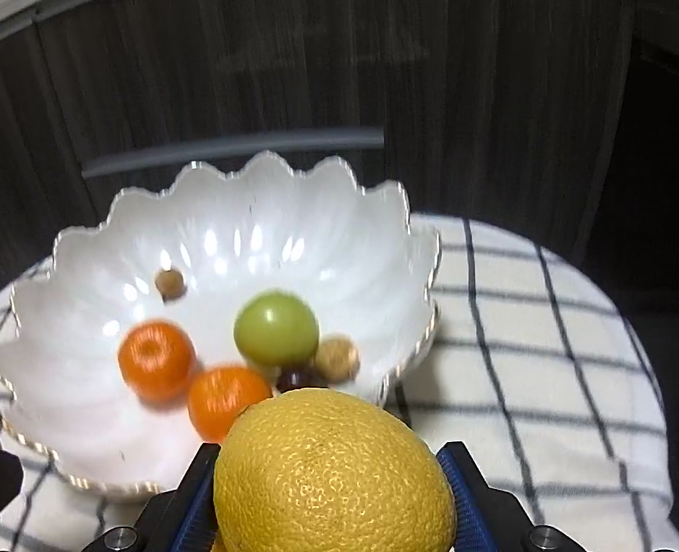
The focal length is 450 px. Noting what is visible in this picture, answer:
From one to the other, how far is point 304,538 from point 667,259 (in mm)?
666

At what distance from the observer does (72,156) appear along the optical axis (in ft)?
2.470

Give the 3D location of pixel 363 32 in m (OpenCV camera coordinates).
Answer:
(0.038, -0.378, 0.617)

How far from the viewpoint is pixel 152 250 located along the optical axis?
346 millimetres

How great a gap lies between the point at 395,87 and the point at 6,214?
88.8 centimetres

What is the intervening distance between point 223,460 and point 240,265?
269mm

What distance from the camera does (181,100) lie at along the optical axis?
0.696 m

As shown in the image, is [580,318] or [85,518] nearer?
[85,518]

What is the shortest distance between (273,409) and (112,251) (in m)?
0.287

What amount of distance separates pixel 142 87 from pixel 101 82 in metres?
0.083

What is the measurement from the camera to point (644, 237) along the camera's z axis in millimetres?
584

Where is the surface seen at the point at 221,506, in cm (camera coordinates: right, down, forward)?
(-2.7, 5.1, 8.8)

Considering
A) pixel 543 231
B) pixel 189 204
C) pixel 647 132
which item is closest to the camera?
pixel 189 204

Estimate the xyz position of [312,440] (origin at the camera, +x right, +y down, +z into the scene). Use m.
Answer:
(-0.006, 0.035, 0.090)

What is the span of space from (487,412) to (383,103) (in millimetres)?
577

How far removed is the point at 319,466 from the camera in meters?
0.085

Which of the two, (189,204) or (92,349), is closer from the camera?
(92,349)

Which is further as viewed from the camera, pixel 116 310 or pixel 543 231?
pixel 543 231

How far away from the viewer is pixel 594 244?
2.499 ft

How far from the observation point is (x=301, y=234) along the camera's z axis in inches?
13.77

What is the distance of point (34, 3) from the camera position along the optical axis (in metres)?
0.542

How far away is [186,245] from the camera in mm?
357

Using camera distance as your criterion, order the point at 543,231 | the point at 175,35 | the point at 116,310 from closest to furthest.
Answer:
the point at 116,310, the point at 175,35, the point at 543,231
